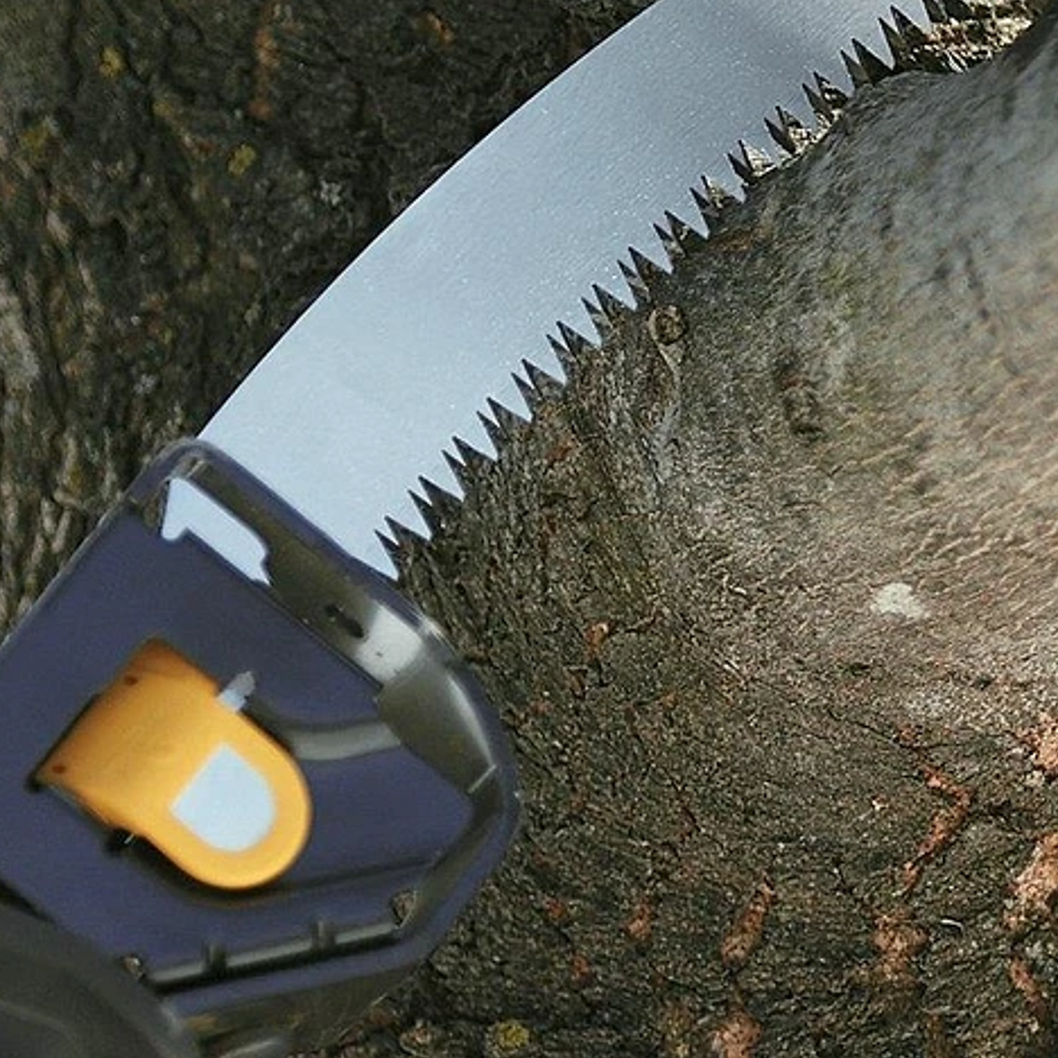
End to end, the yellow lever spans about 3.6 cm.
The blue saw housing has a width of 7.4 cm.
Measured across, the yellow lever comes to 2.4 cm.
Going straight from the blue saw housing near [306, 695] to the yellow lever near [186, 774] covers 2.2 cm.
